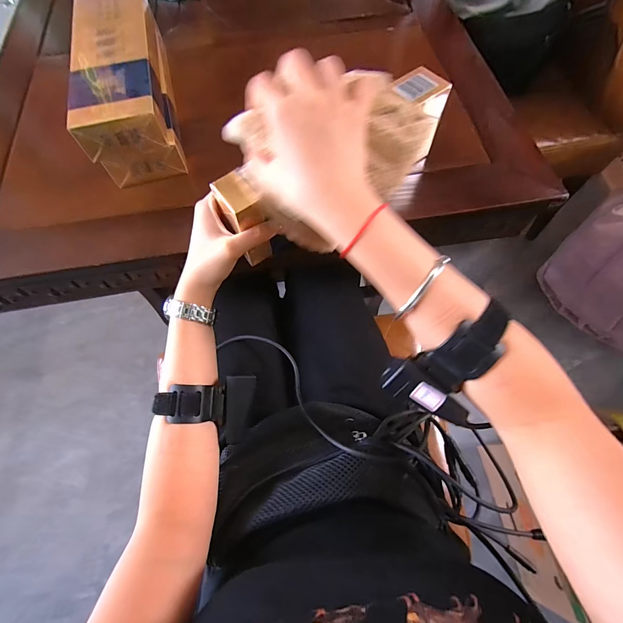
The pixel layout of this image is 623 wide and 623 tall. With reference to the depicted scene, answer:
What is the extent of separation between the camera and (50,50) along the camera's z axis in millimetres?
523

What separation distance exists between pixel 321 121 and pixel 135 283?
0.32 metres

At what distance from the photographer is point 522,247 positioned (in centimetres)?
123.4

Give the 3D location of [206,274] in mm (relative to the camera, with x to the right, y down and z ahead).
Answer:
(-102, -36, 317)

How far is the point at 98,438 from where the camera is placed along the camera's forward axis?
104.4cm

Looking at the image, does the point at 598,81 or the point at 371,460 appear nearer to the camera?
the point at 371,460

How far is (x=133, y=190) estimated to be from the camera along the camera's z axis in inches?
17.14

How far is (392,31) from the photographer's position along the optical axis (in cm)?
54.5

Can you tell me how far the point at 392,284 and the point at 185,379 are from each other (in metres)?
0.21

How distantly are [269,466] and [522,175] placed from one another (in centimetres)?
45.7

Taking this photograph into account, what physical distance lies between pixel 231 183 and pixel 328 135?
0.10 m

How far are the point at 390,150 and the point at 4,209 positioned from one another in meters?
0.47

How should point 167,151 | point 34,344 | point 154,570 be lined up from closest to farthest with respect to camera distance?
point 154,570 → point 167,151 → point 34,344

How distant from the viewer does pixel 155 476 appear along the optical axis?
298 mm

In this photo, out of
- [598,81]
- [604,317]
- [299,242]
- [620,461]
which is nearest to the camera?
[620,461]

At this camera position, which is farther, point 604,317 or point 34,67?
point 604,317

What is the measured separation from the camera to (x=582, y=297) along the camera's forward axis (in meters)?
1.00

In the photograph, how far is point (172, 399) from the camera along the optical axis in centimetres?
31.1

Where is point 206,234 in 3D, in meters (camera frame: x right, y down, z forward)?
(-0.103, -0.075, 0.323)

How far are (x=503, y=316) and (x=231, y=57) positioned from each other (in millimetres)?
578

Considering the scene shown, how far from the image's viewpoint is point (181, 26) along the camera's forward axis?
55.9 centimetres

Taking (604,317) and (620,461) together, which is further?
(604,317)

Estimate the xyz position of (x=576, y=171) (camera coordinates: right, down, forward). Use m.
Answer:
(0.697, -0.370, 0.906)
